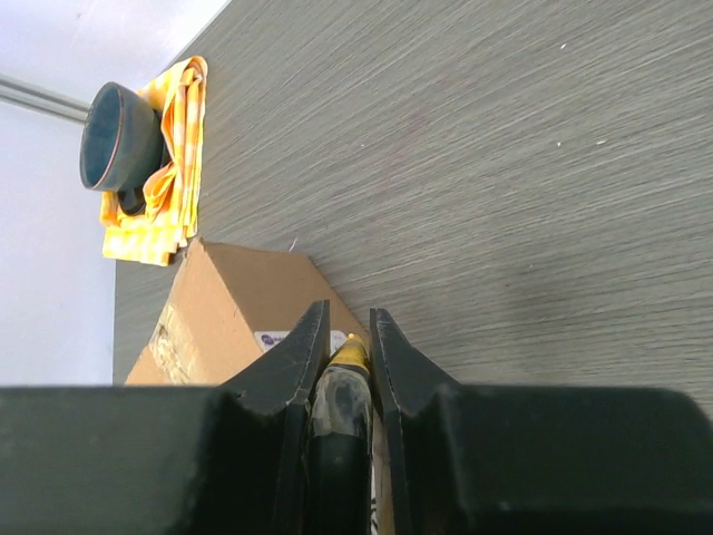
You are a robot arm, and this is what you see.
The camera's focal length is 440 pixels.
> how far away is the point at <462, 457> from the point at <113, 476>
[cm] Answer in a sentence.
The segment joining the point at <113, 476> and the point at <462, 457> has a length of 2.5 centimeters.
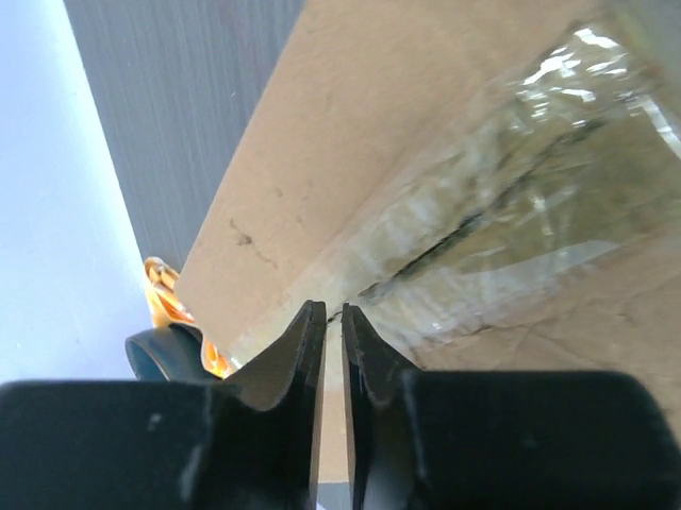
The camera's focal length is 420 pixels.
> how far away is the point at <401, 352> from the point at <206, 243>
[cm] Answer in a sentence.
The segment joining the point at <206, 243> and the point at <401, 352> has a length of 12.3 centimeters.
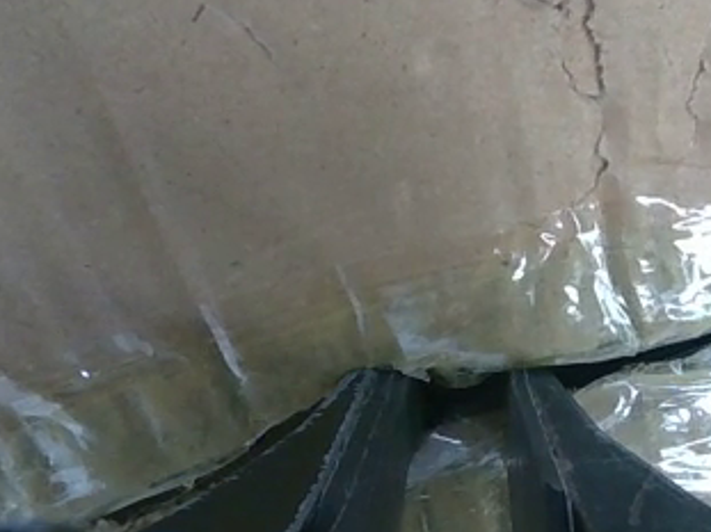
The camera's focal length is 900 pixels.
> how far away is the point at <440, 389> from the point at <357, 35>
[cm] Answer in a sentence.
The segment joining the point at <357, 35> and the point at <440, 389> has a length of 5.3 centimeters.
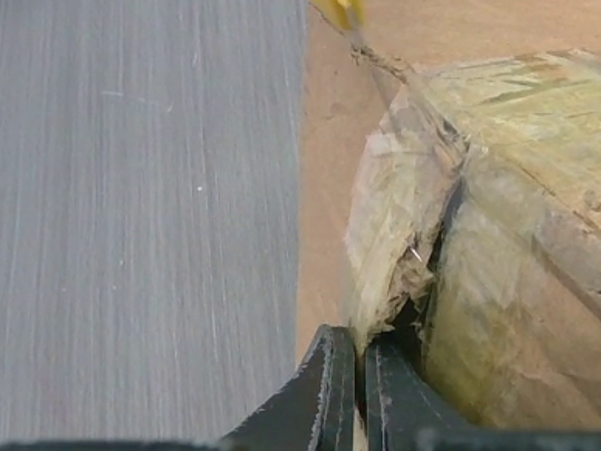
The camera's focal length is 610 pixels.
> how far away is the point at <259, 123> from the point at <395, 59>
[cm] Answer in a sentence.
The segment joining the point at <395, 59> and the point at <259, 123> has a length of 38.7 centimeters.
